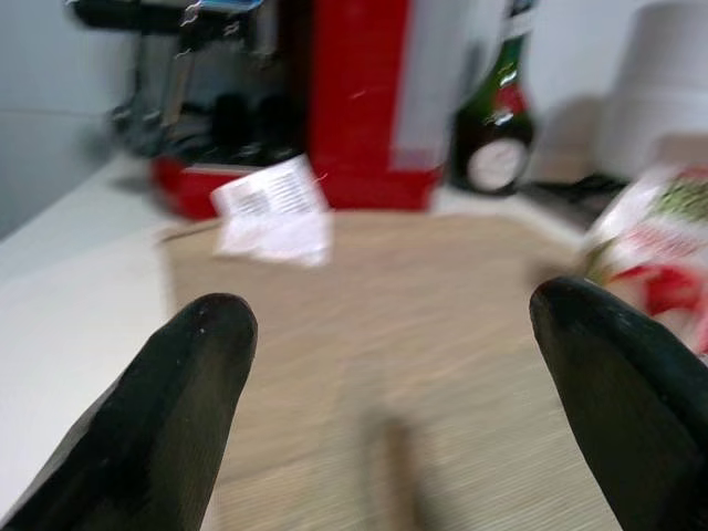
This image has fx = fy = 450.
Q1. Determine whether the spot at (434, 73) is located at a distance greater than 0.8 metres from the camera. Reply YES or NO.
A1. NO

